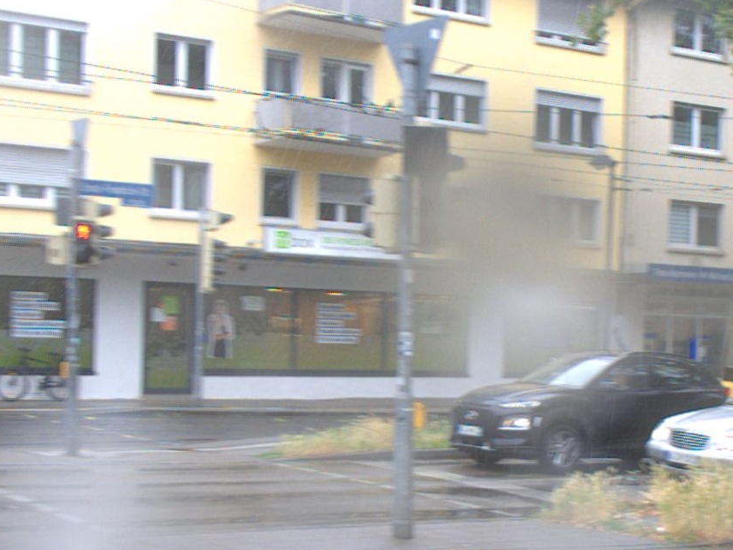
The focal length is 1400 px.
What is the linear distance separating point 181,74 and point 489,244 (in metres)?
9.45

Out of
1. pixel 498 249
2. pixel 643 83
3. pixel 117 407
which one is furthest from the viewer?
pixel 643 83

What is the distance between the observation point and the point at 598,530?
11915 millimetres

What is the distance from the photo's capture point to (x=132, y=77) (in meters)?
32.8

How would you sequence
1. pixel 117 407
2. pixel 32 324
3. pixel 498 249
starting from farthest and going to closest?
pixel 498 249 > pixel 32 324 > pixel 117 407

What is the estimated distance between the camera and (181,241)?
33.3m

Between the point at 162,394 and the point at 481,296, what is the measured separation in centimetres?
928

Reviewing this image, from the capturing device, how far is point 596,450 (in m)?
17.8

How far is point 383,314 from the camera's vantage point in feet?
118

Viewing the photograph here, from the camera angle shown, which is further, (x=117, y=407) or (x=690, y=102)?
(x=690, y=102)

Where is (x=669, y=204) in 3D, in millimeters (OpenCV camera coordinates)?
(8890, -1980, 40917)

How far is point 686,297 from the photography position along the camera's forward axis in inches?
1623

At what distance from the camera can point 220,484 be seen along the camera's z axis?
14.9m

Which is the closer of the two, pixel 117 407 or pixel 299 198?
pixel 117 407

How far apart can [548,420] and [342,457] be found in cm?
299

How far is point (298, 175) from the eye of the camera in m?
34.9

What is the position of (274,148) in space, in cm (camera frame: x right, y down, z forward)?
(-224, -293, 3452)

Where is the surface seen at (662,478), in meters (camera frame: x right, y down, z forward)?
(2.92, 1.91, 13.64)

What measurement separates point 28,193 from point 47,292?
19.2 ft

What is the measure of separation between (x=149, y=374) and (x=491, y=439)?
16593mm

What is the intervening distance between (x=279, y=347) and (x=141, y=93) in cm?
669

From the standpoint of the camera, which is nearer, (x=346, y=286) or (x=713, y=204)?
(x=346, y=286)

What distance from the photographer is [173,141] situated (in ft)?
109
